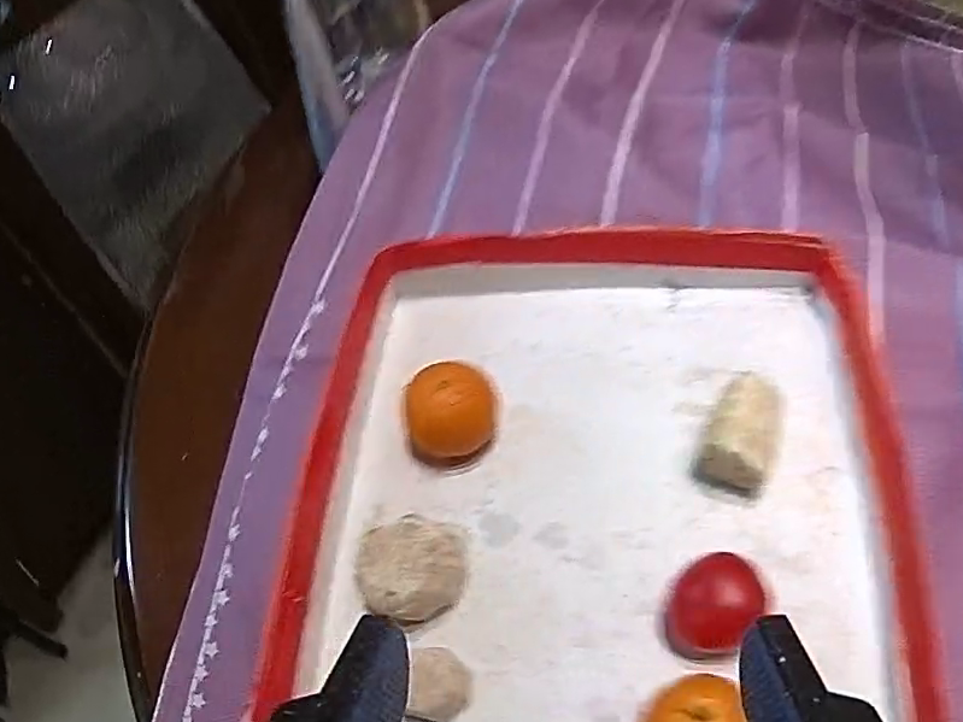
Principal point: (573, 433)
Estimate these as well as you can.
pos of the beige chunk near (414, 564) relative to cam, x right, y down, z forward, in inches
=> [-2.0, 1.6, 9.1]
